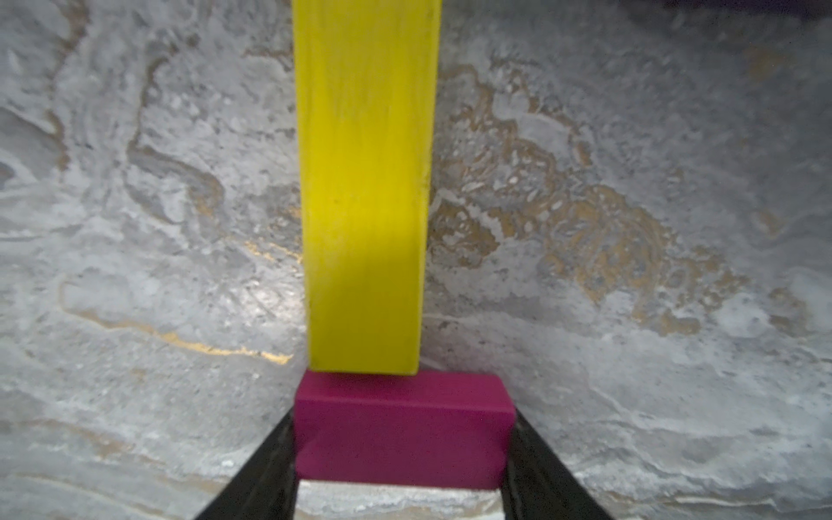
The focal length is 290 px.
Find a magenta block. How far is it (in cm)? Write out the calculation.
Location: (423, 428)
Opposite edges: (293, 421), (509, 433)
Size in the image = √((509 - 293)² + (433 - 421)²) = 216 px
Real size ≈ 5.9 cm
Distance = focal length × real size / size in the image = 290 × 5.9 / 216 = 7.9 cm
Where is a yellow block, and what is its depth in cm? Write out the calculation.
Location: (365, 44)
Opposite edges: (301, 186), (429, 186)
Size in the image = 429 - 301 = 128 px
Real size ≈ 2.8 cm
Distance = focal length × real size / size in the image = 290 × 2.8 / 128 = 6.3 cm
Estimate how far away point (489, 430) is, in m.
0.08
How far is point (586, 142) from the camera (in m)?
0.08
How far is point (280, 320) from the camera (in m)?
0.09
